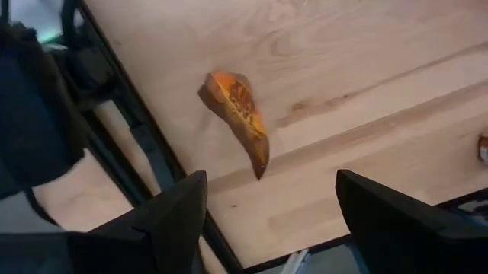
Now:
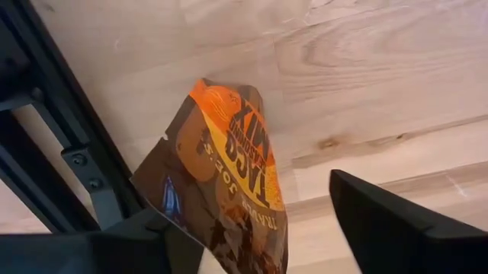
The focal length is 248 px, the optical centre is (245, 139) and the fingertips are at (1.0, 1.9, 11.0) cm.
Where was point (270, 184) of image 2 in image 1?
[256, 119]
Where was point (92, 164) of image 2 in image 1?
[149, 135]
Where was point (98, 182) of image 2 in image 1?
[153, 147]
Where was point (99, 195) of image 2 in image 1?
[154, 156]
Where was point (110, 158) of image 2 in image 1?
[158, 133]
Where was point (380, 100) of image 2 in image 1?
[325, 73]
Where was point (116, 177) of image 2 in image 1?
[163, 145]
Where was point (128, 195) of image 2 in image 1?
[172, 160]
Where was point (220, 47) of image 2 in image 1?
[219, 52]
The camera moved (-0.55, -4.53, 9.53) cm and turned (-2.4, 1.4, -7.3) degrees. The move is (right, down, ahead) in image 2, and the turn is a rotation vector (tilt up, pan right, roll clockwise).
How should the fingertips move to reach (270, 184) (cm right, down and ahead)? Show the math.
Match in image 1: (256, 119)
Lens distortion: small
Without the rotation = (256, 119) rotated by (2.4, -1.4, 7.3) degrees = (253, 110)
Shift in y = 110 − 184 = -74 px
Pixels from centre = 110 − 139 = -29 px
Depth = (focal length × move down − pixels from centre × move ahead) ÷ shift = (248 × (-4.53) − (-29) × 9.53) ÷ (-74) = (-1123.44 − (-276.37)) ÷ (-74) = -847.07 ÷ (-74) = 11.4 cm
Right of the camera = (x − centre x) × depth ÷ focal length = (270 − 245) × 11.4 ÷ 248 = 1.1 cm
Down from the camera = (y − centre y) × depth ÷ focal length = (184 − 139) × 11.4 ÷ 248 = 2.1 cm
Offset = (right, down, depth) − fingertips = (1.1, 2.1, 11.4) − (1.0, 1.9, 11.0) = (0.1, 0.2, 0.4) cm
If I closed now, would that point be between the fingertips? yes
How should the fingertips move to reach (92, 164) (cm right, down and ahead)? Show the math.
Match in image 1: (149, 135)
Lens distortion: small
Without the rotation = (149, 135) rotated by (2.4, -1.4, 7.3) degrees = (144, 112)
Shift in x = 144 − 92 = 52 px
Pixels from centre = 144 − 245 = -101 px
Depth = (focal length × move right − pixels from centre × move ahead) ÷ shift = (248 × (-0.55) − (-101) × 9.53) ÷ 52 = (-136.4 − (-962.53)) ÷ 52 = 826.13 ÷ 52 = 15.9 cm
Right of the camera = (x − centre x) × depth ÷ focal length = (92 − 245) × 15.9 ÷ 248 = -9.8 cm
Down from the camera = (y − centre y) × depth ÷ focal length = (164 − 139) × 15.9 ÷ 248 = 1.6 cm
Offset = (right, down, depth) − fingertips = (-9.8, 1.6, 15.9) − (1.0, 1.9, 11.0) = (-10.8, -0.3, 4.9) cm
If I closed now, would that point be between the fingertips? no
